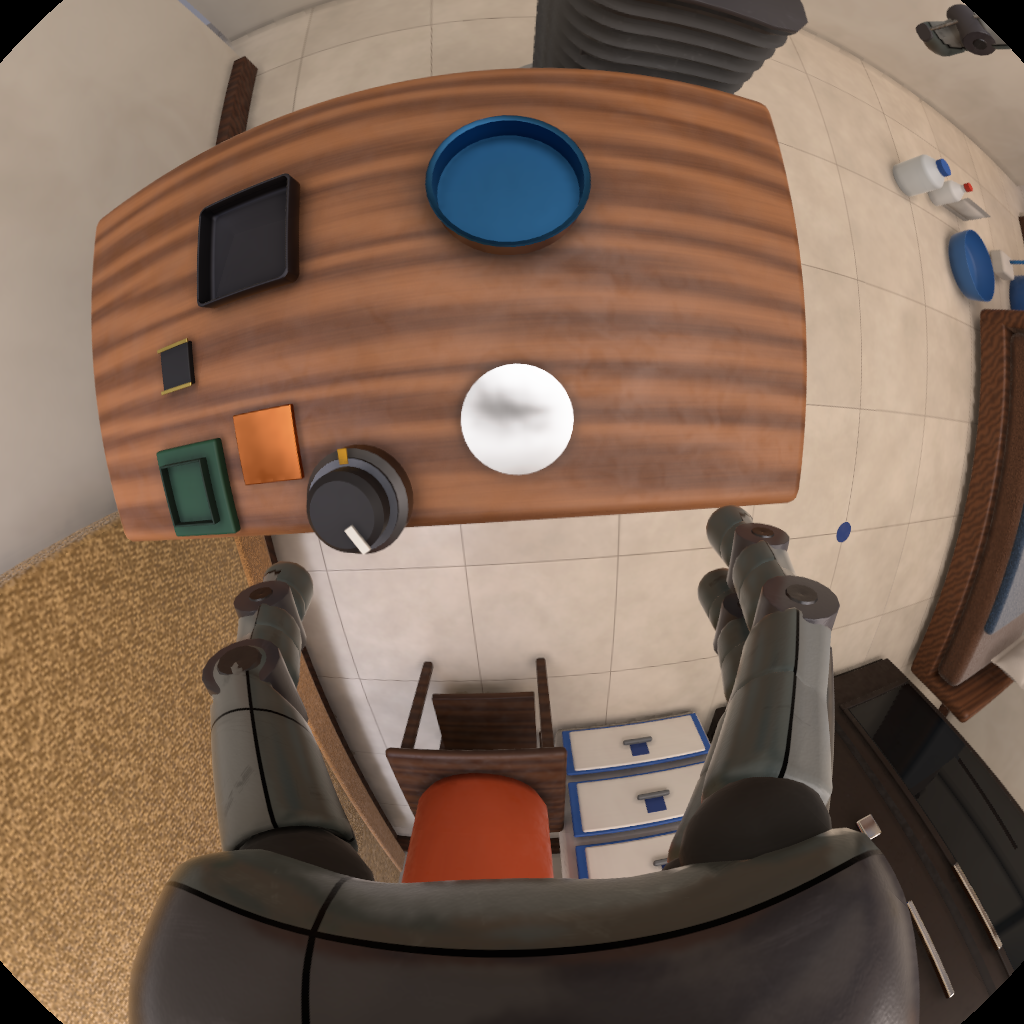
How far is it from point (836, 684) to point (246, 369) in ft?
7.808

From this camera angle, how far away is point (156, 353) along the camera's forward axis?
14.32 inches

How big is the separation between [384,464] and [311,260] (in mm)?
241

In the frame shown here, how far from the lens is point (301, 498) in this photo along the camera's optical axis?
429 mm

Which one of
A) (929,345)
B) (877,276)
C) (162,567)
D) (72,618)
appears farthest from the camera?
(929,345)

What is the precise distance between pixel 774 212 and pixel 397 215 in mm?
422

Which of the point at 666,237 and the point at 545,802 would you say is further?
the point at 545,802

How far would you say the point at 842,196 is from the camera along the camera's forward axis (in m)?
0.849

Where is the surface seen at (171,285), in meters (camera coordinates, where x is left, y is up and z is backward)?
(0.432, 0.287, -0.336)

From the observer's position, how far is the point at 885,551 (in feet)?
4.324

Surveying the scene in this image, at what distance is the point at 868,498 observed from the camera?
1237 millimetres

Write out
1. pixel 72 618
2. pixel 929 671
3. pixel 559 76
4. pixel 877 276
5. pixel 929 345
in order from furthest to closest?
pixel 929 671
pixel 929 345
pixel 877 276
pixel 72 618
pixel 559 76

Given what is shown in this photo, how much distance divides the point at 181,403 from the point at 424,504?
1.151 ft

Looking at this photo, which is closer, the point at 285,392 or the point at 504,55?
the point at 285,392

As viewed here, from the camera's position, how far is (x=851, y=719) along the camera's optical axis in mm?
1198

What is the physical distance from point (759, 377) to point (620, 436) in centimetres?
18.0

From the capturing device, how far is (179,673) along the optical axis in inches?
24.89

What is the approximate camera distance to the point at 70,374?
0.474m

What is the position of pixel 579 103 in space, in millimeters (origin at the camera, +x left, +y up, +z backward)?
(-73, 442, -282)

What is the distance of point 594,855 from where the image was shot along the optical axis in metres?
0.957

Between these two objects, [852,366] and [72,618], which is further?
[852,366]

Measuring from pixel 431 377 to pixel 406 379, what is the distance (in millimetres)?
26

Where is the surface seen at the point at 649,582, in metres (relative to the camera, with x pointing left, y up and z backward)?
(-0.471, -0.242, -1.341)
